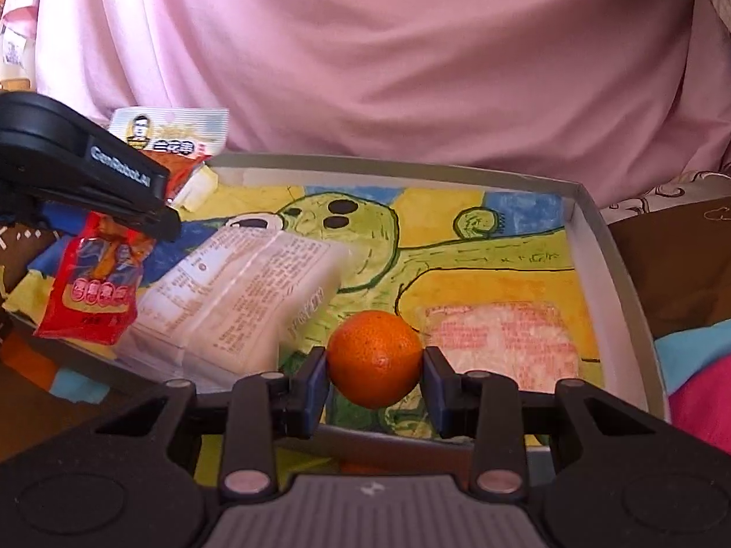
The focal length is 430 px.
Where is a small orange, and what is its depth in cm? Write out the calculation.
Pixel: (374, 351)
Edges: (344, 321), (405, 395)
Size in the image = √((405 − 344)² + (395 − 321)²) = 96 px
True size ≈ 3.1 cm
Depth = focal length × true size ÷ size in the image = 430 × 3.1 ÷ 96 = 13.9 cm
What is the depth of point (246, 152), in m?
0.38
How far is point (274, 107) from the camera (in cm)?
37.0
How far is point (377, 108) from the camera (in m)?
0.36
